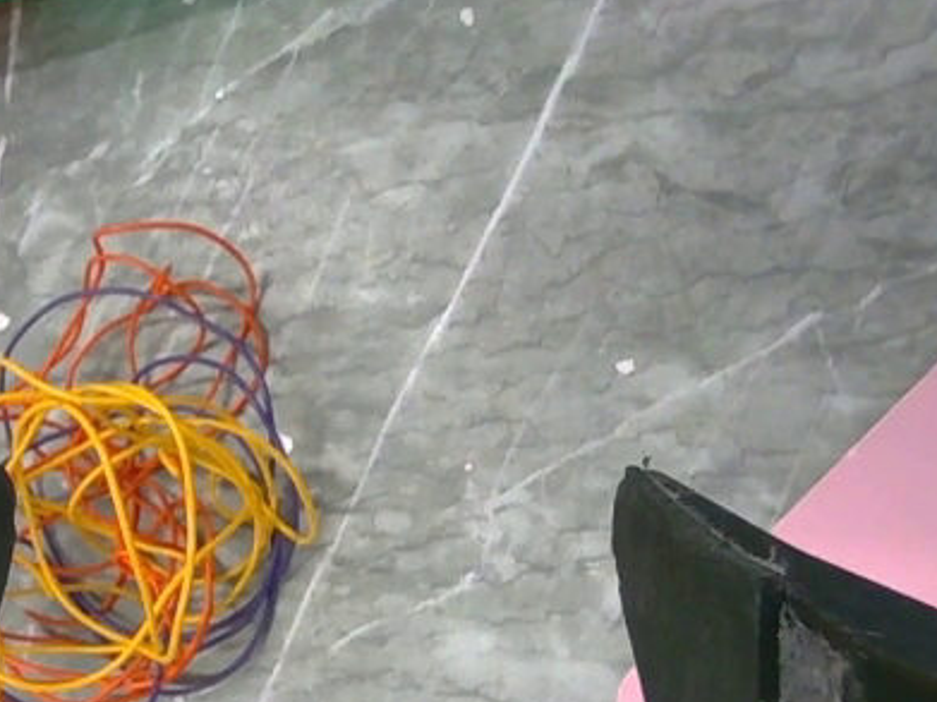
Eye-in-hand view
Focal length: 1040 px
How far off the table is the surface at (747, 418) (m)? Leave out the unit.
0.000

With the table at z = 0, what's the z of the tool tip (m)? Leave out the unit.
0.131

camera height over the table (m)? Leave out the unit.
0.267

